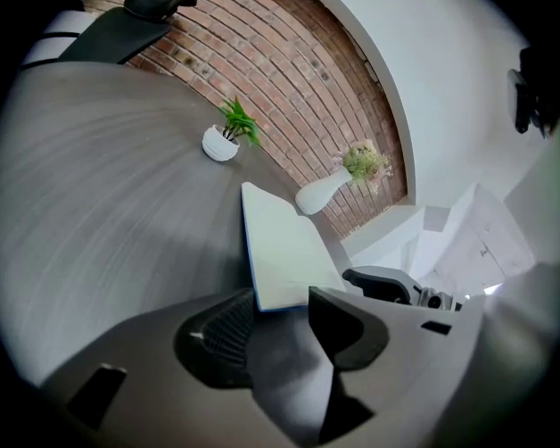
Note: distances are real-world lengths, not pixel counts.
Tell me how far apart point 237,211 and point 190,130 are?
197mm

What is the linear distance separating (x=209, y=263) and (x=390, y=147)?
1036 mm

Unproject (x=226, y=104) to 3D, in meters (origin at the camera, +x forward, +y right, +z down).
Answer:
(0.434, -0.230, -0.500)

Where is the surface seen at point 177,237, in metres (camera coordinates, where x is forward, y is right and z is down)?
(0.100, -0.088, 0.012)

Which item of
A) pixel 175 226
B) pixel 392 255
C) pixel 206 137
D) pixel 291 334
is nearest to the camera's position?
pixel 175 226

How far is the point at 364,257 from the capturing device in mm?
1060

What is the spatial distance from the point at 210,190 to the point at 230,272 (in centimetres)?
11.0

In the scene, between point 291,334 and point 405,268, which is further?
point 405,268

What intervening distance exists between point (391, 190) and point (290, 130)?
89.5 centimetres

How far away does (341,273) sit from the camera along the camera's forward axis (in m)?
0.41

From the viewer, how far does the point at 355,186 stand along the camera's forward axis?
80.1 centimetres

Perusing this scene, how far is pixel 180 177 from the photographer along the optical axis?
0.441 feet

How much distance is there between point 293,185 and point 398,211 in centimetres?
95.7

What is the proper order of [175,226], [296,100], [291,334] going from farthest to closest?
[296,100] → [291,334] → [175,226]

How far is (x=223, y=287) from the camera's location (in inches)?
4.20

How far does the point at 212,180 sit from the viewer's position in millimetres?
178

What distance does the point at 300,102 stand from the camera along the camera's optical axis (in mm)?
464

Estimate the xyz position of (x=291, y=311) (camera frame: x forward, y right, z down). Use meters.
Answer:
(0.144, 0.013, 0.106)

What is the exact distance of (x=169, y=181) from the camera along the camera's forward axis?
11.9cm

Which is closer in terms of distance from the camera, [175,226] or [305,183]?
[175,226]

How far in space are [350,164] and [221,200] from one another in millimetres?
392

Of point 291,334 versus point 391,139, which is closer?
point 291,334

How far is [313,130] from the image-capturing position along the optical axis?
1.823 ft
